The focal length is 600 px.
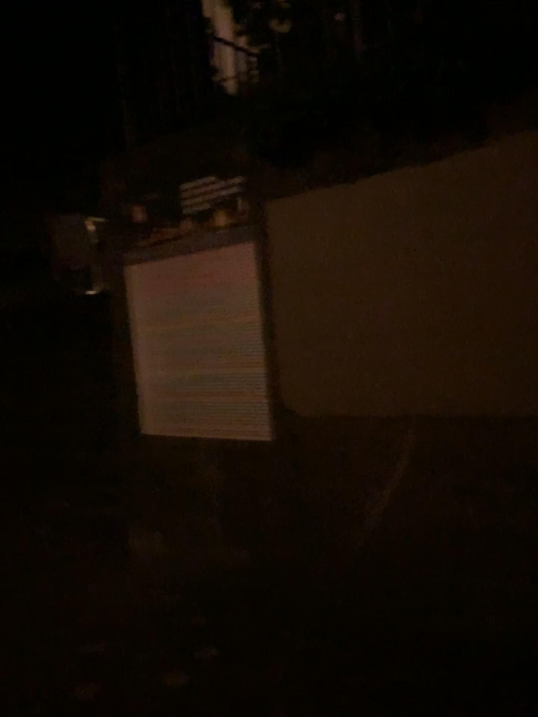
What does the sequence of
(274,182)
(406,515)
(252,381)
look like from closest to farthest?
1. (406,515)
2. (274,182)
3. (252,381)

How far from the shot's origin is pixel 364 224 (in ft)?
7.72

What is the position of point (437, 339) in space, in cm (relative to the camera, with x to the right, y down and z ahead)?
(63, -4, 222)

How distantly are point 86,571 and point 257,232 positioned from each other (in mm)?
2284

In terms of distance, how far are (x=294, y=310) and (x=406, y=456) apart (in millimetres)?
759

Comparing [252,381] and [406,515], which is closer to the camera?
[406,515]

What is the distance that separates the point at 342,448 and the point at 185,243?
1.23 meters

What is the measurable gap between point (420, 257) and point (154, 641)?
2.05 meters

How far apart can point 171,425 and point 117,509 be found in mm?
697

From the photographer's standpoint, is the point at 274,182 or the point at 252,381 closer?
the point at 274,182

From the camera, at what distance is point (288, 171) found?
2525mm

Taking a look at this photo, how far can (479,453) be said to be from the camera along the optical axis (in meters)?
2.16

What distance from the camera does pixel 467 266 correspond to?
213 cm

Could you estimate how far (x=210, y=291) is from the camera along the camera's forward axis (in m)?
2.83

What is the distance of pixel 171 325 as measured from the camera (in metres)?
3.00

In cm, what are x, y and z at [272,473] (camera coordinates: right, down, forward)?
(2, 55, 272)

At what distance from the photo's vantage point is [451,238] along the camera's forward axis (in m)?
2.16

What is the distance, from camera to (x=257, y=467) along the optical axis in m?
2.77

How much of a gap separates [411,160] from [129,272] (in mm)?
1578

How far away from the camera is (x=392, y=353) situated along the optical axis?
91.7 inches

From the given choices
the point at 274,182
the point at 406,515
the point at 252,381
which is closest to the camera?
the point at 406,515

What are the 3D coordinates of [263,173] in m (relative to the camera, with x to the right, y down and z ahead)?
(-0.02, -0.76, 2.60)
